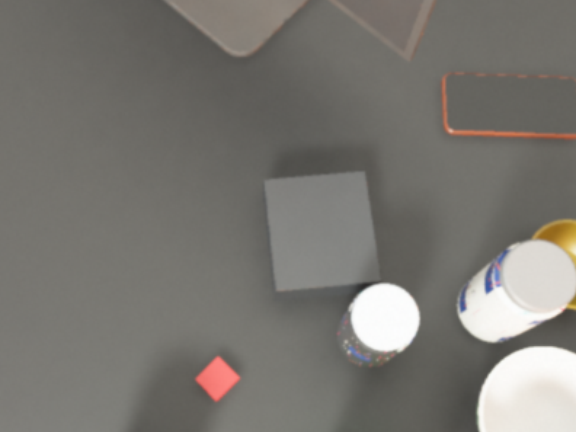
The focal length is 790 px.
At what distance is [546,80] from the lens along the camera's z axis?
91.8 cm

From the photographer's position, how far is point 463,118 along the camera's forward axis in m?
0.898

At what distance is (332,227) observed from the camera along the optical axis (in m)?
0.808

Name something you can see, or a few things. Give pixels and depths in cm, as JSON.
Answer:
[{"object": "phone", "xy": [511, 105], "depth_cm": 90.6}]

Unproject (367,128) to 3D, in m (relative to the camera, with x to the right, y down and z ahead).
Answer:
(0.089, -0.099, 0.897)

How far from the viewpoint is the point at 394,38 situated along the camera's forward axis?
0.802 meters

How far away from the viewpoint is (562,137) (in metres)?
0.901

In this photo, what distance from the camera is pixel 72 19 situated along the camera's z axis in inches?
36.29

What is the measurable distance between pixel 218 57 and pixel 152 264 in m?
0.258

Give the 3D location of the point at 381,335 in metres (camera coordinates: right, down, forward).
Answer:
(0.083, 0.106, 0.706)

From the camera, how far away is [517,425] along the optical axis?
800mm

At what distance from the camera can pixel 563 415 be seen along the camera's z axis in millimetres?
805

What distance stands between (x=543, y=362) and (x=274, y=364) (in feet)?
0.876
